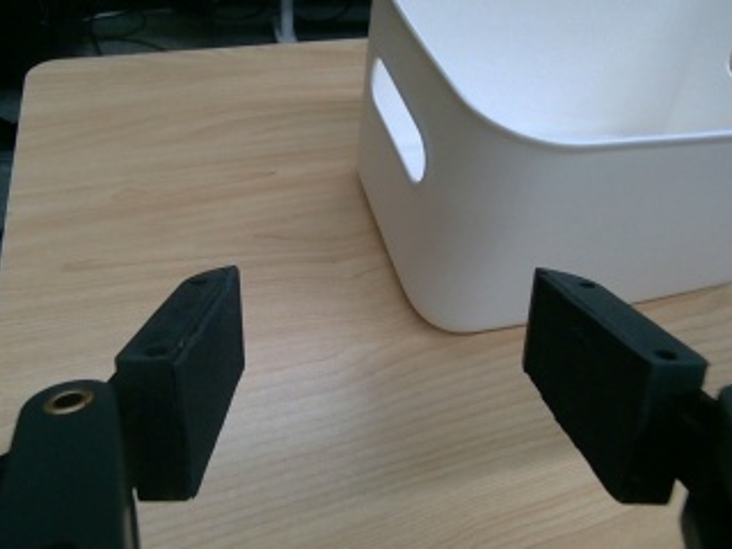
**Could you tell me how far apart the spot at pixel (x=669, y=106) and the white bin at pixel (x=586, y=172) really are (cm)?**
Approx. 26.2 cm

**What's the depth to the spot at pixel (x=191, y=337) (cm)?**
Approx. 7.3 cm

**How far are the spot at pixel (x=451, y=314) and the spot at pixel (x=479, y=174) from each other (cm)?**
Approx. 9.9 cm

